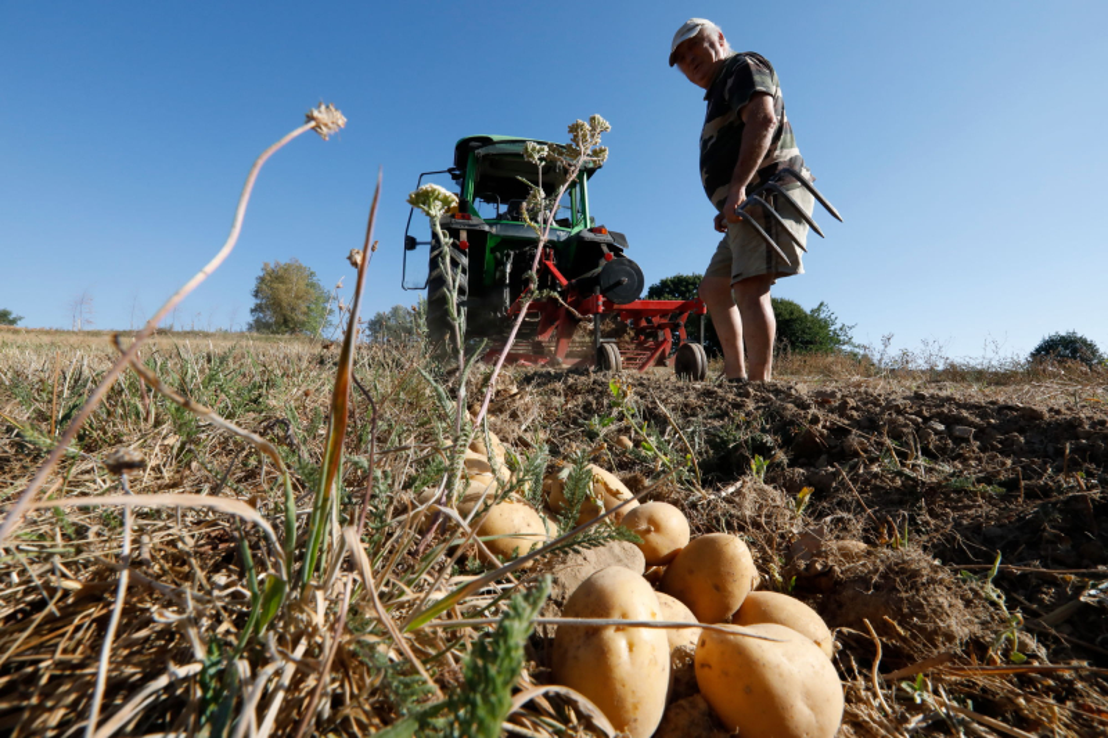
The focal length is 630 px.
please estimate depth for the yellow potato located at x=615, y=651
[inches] Around 12.3 inches.
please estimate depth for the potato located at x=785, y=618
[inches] Around 15.0 inches.
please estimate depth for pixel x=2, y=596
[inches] Around 11.9 inches.
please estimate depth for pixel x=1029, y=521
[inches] Around 20.5 inches.
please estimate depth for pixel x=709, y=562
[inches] Around 15.8 inches.
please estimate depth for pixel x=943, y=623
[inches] Around 15.9 inches.
